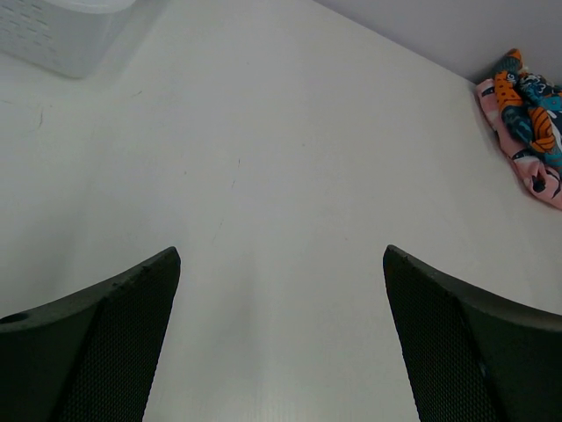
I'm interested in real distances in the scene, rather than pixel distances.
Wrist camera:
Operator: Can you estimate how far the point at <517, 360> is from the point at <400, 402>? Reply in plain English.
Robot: The point at <400, 402> and the point at <517, 360> sit about 256 millimetres from each other.
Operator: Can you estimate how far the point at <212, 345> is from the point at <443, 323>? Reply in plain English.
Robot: The point at <443, 323> and the point at <212, 345> sit about 179 millimetres from each other.
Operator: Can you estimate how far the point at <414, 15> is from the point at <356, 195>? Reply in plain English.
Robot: The point at <356, 195> and the point at <414, 15> sit about 422 millimetres from each other.
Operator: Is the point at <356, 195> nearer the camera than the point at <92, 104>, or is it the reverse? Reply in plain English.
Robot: Between the point at <356, 195> and the point at <92, 104>, the one that comes first in depth is the point at <92, 104>.
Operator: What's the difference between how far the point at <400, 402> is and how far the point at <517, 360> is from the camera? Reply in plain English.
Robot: The point at <400, 402> is more remote from the camera than the point at <517, 360> by 214 millimetres.
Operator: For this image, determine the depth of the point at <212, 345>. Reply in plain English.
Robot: Looking through the camera, the point at <212, 345> is about 235 millimetres away.
